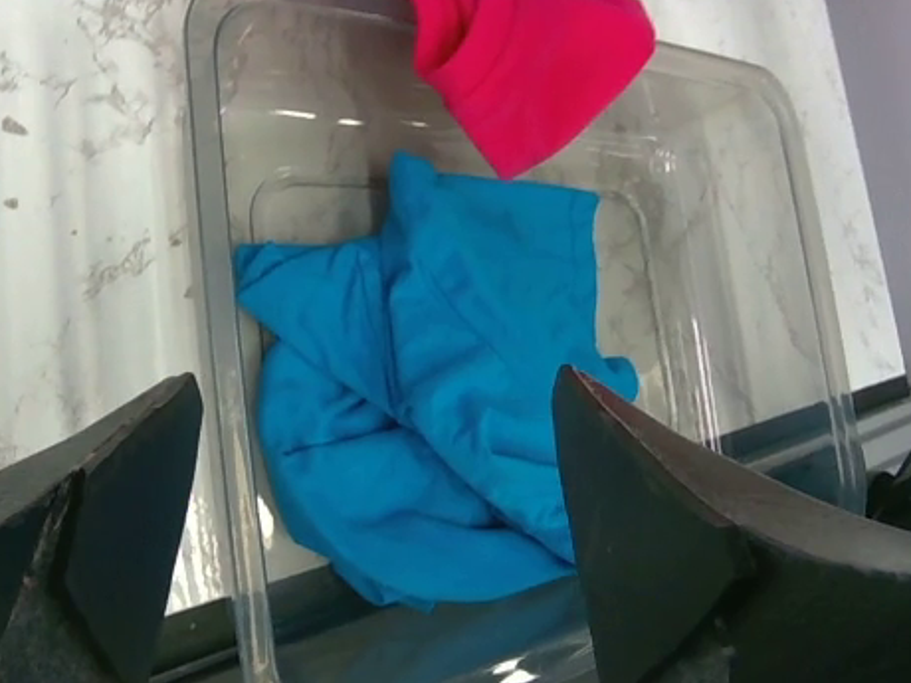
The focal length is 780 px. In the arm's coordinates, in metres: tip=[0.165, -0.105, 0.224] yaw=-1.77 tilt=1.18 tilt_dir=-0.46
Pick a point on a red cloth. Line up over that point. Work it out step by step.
Red cloth: pixel (531, 42)
Going straight down, the gripper lands at: (107, 436)
Offset right in the picture ≈ 0.156 m
Offset up in the picture ≈ 0.179 m
Picture right, in the arm's axes = (cos(yaw), sin(yaw)) = (cos(-1.77), sin(-1.77)) = (-0.198, -0.980)
Picture up, in the arm's axes = (-sin(yaw), cos(yaw)) = (0.980, -0.198)
Move = offset right × picture right + offset up × picture up = 0.156 × (-0.198, -0.980) + 0.179 × (0.980, -0.198) = (0.145, -0.188) m
New position = tip + move = (0.165, -0.105) + (0.145, -0.188) = (0.310, -0.293) m
Length of the move = √(0.145² + (-0.188)²) = 0.237 m
Lined up already (within 0.02 m)? 0.237 ≥ 0.02, so no
